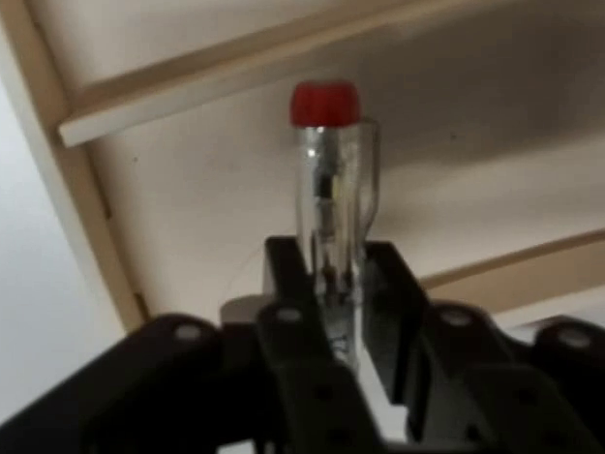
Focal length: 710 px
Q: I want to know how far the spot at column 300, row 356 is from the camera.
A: 5 in
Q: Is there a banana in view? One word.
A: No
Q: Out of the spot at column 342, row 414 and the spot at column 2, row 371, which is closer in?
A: The spot at column 342, row 414
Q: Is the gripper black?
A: Yes, the gripper is black.
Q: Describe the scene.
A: A black gripper holds a slim, clear, pen-like object with a red top. Behind it is a pale surface with raised light-coloured strips running across it. The view is slightly blurry, with soft shadows.
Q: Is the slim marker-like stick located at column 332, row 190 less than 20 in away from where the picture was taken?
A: Yes
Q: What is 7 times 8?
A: 7 times 8 is 56.
